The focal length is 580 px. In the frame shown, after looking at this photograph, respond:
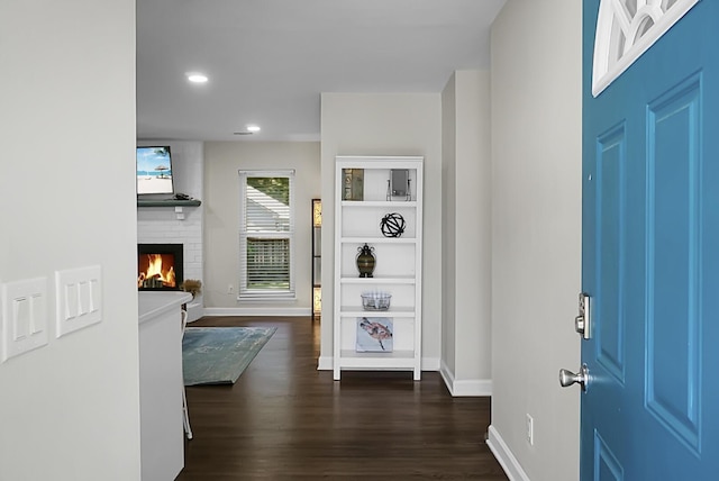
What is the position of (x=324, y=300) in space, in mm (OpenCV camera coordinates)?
(-329, 558, 5359)

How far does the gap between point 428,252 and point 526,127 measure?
270cm

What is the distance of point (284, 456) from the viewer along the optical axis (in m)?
3.32

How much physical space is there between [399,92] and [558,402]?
11.9ft

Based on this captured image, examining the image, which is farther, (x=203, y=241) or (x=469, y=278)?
(x=203, y=241)

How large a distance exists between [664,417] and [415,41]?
3.39 m

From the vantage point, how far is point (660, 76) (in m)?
0.91

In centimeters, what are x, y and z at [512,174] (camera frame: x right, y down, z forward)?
(80, -34, 299)

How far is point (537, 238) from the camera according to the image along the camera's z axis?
2.58 m

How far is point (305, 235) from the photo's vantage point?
340 inches

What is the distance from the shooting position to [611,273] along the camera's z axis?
1.17 metres

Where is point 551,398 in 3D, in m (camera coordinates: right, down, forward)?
(0.79, 0.65, 2.39)

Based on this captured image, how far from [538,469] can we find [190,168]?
6964 millimetres

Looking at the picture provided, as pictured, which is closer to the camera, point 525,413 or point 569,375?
point 569,375

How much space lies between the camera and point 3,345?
887 mm

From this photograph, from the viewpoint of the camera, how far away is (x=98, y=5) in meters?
1.21

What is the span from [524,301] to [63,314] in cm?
220

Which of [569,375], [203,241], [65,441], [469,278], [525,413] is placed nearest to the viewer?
[65,441]

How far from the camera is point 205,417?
159 inches

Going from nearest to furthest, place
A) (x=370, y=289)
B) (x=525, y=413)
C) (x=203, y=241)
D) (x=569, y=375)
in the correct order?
(x=569, y=375)
(x=525, y=413)
(x=370, y=289)
(x=203, y=241)

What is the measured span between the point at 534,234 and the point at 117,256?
6.19ft

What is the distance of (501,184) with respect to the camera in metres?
3.23

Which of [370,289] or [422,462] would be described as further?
[370,289]
